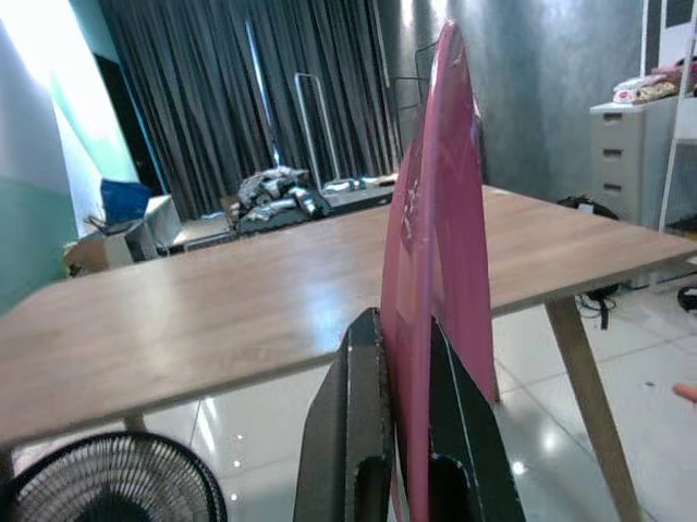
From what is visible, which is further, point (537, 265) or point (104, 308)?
point (104, 308)

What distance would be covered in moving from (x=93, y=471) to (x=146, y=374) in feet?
0.90

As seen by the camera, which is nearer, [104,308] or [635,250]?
[635,250]

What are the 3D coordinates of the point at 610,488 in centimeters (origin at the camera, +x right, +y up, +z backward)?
(41.3, -36.5, -70.1)

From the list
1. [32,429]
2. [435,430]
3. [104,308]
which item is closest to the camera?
[435,430]

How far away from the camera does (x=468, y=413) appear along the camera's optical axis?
7.1 centimetres

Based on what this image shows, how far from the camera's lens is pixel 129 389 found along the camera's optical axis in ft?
1.50

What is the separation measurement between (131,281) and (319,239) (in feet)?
1.29

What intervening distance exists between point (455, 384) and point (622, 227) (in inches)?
25.23

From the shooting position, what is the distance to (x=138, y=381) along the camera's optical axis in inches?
18.51

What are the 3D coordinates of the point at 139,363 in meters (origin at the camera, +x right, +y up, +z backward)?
(-0.245, -0.119, -0.508)

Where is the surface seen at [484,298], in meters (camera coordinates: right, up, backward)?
(0.059, -0.017, -0.196)

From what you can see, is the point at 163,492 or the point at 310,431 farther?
the point at 163,492

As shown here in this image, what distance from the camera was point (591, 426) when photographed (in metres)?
0.67

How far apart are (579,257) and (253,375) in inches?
16.20

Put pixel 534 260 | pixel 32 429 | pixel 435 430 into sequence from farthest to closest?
pixel 534 260
pixel 32 429
pixel 435 430

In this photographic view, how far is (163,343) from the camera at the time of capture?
21.53 inches

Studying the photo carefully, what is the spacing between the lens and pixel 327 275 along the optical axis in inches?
26.79

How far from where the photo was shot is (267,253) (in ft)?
2.94

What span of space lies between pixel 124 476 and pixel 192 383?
314 mm

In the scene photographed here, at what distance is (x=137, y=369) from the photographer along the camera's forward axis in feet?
1.62

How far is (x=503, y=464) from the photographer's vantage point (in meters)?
0.07
